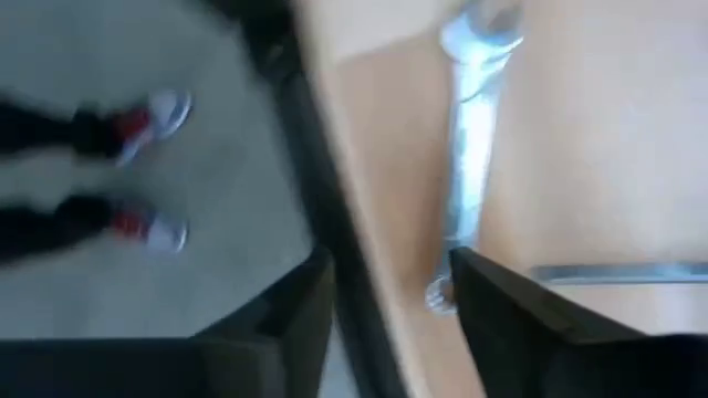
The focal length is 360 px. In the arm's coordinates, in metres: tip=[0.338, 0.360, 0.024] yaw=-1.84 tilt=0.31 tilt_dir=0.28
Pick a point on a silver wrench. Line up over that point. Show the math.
Silver wrench: at (474, 144)
Going straight down, the gripper lands at: (399, 242)
Offset right in the image ≈ 0.026 m
Offset up in the image ≈ 0.037 m
Image right, in the arm's axes = (cos(yaw), sin(yaw)) = (cos(-1.84), sin(-1.84)) = (-0.266, -0.964)
Image up, in the arm's axes = (-sin(yaw), cos(yaw)) = (0.964, -0.266)
Move = offset right × image right + offset up × image up = 0.026 × (-0.266, -0.964) + 0.037 × (0.964, -0.266) = (0.029, -0.035) m
Goal = tip + move = (0.338, 0.360) + (0.029, -0.035) = (0.367, 0.325) m
Distance to move = √(0.029² + (-0.035)²) = 0.045 m
Lined up to begin with (within 0.02 m)? 0.045 ≥ 0.02, so no
